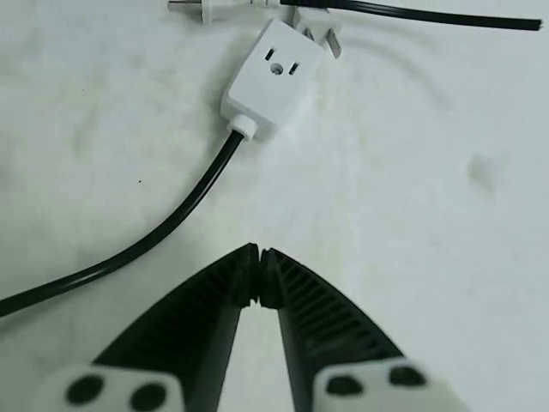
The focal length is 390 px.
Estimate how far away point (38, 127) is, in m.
0.153
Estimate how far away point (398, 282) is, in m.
0.175
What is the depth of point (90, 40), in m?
0.168
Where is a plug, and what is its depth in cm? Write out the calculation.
Pixel: (269, 85)
Edges: (241, 67), (298, 101)
Size in pixels = sqrt((298 - 241)^2 + (101 - 67)^2) = 66 px
Physical size: about 2.7 cm
Distance = focal length * physical size / size in pixels = 390 * 2.7 / 66 = 16.0 cm
